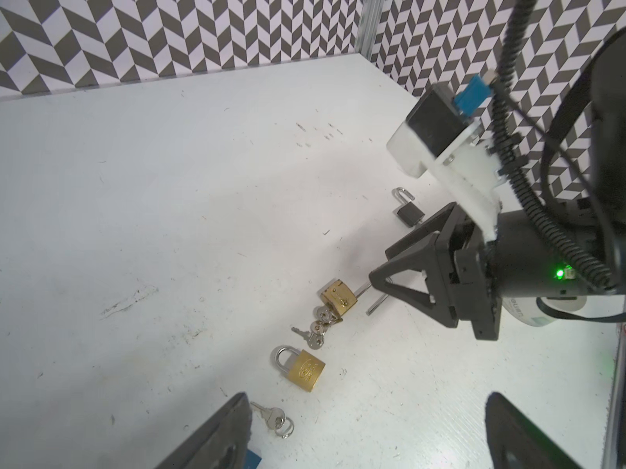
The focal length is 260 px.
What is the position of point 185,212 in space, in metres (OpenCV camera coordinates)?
(-0.132, -0.019, 0.317)

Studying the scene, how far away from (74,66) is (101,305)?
1.080 feet

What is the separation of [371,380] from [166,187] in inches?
11.49

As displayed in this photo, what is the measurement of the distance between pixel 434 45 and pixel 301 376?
0.665 m

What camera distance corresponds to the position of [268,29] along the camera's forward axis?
1.747 ft

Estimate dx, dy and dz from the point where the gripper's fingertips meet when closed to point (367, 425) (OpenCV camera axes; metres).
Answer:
(0.029, 0.094, 0.120)

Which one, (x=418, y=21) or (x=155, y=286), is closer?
(x=155, y=286)

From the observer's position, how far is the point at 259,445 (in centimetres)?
19.6

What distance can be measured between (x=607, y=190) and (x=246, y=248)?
285 mm

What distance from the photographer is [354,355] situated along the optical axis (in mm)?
241

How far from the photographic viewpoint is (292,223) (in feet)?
1.068

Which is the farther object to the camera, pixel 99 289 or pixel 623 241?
pixel 99 289

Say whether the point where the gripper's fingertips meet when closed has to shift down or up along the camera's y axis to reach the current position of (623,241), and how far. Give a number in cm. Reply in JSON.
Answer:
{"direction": "up", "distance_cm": 5.7}

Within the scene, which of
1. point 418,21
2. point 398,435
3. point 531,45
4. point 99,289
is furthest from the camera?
point 418,21

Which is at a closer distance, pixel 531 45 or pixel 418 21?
pixel 531 45

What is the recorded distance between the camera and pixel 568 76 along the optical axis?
0.408 meters

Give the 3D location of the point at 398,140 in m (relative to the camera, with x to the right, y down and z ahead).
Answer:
(0.056, -0.055, 0.163)

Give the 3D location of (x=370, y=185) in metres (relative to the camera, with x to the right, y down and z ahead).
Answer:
(0.090, -0.067, 0.386)

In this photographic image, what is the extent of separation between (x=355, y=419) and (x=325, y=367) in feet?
0.155

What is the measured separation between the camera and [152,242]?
29.1 centimetres

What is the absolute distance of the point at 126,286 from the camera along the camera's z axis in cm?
26.2

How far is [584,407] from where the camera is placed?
22.6 centimetres

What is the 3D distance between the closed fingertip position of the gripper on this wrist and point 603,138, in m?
0.141

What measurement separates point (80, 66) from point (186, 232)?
286 millimetres

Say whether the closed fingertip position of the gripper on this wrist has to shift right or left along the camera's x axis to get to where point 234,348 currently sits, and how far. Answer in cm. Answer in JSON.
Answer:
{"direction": "left", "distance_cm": 8.3}

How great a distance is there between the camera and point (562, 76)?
414 millimetres

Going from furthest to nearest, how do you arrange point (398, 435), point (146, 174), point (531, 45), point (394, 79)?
point (394, 79) → point (531, 45) → point (146, 174) → point (398, 435)
